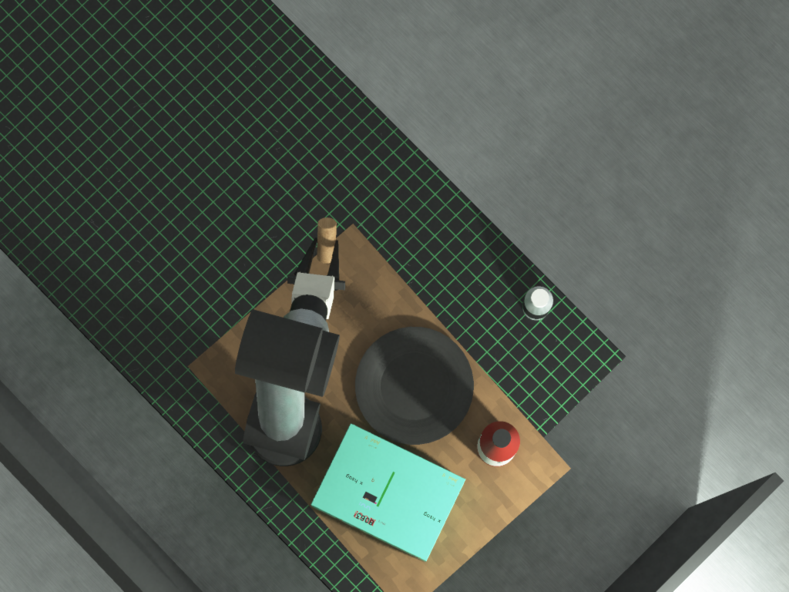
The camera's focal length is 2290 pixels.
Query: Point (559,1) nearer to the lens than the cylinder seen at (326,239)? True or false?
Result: false
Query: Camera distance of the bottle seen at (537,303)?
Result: approx. 387 cm
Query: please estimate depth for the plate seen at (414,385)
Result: approx. 395 cm
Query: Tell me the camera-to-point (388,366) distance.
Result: approx. 395 cm
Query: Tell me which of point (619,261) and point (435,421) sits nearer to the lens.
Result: point (435,421)
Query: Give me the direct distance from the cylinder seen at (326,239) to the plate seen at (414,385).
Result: approx. 38 cm
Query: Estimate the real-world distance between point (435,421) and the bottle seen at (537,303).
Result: approx. 27 cm
